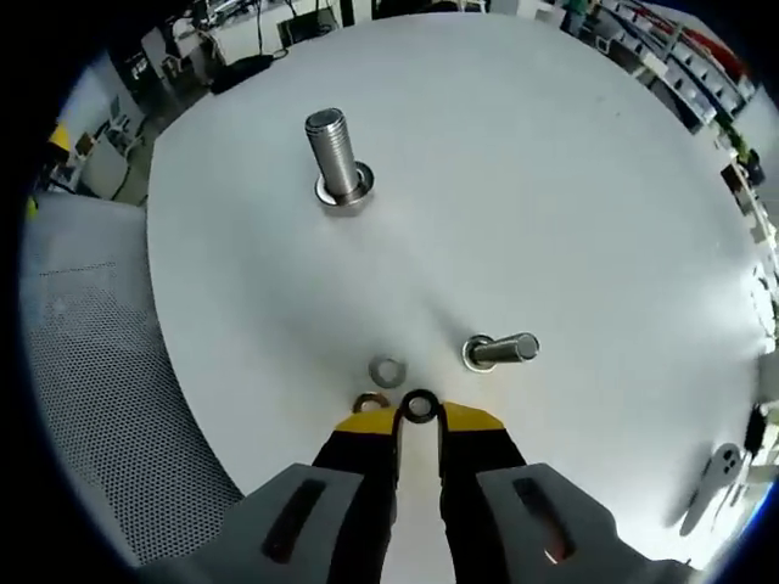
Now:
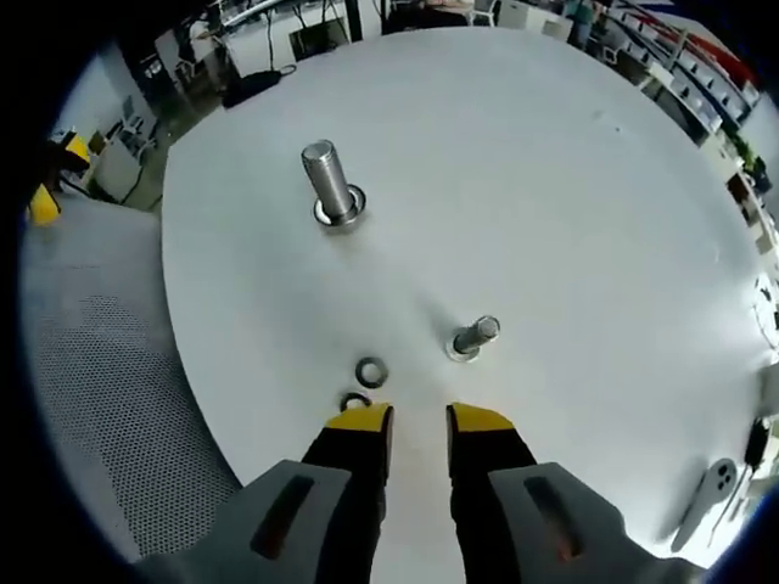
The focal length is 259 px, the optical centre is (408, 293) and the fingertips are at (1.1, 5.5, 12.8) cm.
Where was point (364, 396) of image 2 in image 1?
[380, 397]
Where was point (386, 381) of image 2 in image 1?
[404, 380]
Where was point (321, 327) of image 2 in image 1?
[326, 322]
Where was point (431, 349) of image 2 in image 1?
[446, 354]
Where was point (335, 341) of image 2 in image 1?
[342, 339]
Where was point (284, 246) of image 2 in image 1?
[282, 231]
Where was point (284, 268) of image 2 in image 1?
[282, 255]
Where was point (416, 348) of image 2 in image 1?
[430, 351]
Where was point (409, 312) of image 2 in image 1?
[419, 308]
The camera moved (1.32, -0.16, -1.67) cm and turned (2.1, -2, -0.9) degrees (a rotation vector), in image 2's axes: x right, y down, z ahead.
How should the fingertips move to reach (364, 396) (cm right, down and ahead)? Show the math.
Match in image 1: (380, 397)
Lens distortion: small
Without the rotation = (380, 397) rotated by (-2.1, 2, 0.9) degrees = (387, 407)
Shift in x = 387 - 364 = 23 px
Pixels from centre = 387 - 408 = -21 px
Depth = (focal length * move right - pixels from centre * move ahead) / shift = (259 * 1.32 - (-21) * (-1.67)) / 23 = (341.88 - 35.07) / 23 = 306.81 / 23 = 13.3 cm
Right of the camera ~ -2.4 cm
Down from the camera ~ 5.7 cm
From the fingertips = (right, down, depth) - fingertips = (-2.4, 5.7, 13.3) - (1.1, 5.5, 12.8) = (-3.5, 0.2, 0.5) cm
Is that point where the fingertips would close? maybe
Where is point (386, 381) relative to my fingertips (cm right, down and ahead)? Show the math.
Match in image 1: (404, 380)
Lens distortion: small
Without the rotation = (404, 380) rotated by (-2.1, 2, 0.9) degrees = (412, 391)
Shift in x = 412 - 386 = 26 px
Pixels from centre = 412 - 408 = 4 px
Depth = (focal length * move right - pixels from centre * move ahead) / shift = (259 * 1.32 - 4 * (-1.67)) / 26 = (341.88 - (-6.68)) / 26 = 348.56 / 26 = 13.4 cm
Right of the camera ~ -1.2 cm
Down from the camera ~ 4.8 cm
From the fingertips = (right, down, depth) - fingertips = (-1.2, 4.8, 13.4) - (1.1, 5.5, 12.8) = (-2.3, -0.7, 0.6) cm
Is that point where the fingertips would close? maybe
